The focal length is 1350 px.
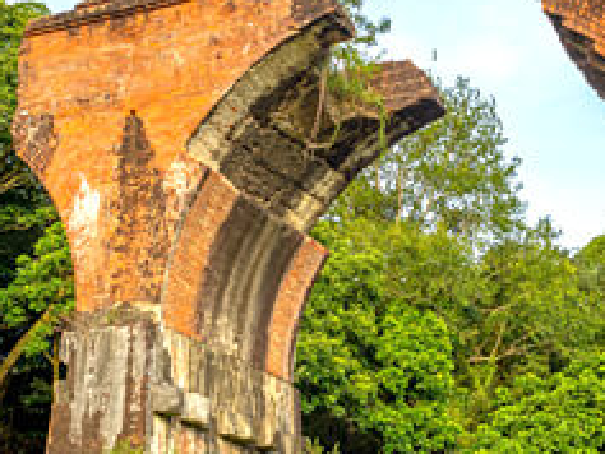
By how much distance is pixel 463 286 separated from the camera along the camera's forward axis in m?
24.1

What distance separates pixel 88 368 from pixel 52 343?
27.4ft

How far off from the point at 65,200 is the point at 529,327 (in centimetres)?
1344

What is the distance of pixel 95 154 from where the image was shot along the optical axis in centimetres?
1356

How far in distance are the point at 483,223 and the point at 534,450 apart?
7.93 meters

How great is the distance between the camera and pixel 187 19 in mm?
13630

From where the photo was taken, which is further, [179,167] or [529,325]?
[529,325]

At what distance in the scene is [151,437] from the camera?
12318mm

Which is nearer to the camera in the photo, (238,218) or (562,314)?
(238,218)

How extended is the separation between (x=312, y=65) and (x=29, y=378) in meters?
12.4

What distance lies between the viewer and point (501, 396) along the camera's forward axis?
23406mm

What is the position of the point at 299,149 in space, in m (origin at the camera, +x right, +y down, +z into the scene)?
(-0.02, -0.81, 14.04)

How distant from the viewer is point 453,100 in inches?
1188

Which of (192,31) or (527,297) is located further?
(527,297)

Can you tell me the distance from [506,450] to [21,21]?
1059 cm

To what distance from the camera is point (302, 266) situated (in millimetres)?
14626

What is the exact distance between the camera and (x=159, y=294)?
12.8 metres

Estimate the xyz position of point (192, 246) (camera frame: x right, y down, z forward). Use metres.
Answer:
(-1.06, 0.18, 13.11)

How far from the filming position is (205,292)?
43.8ft

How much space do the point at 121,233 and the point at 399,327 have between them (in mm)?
9914

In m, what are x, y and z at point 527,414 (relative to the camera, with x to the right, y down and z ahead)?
(3.70, 3.08, 22.21)
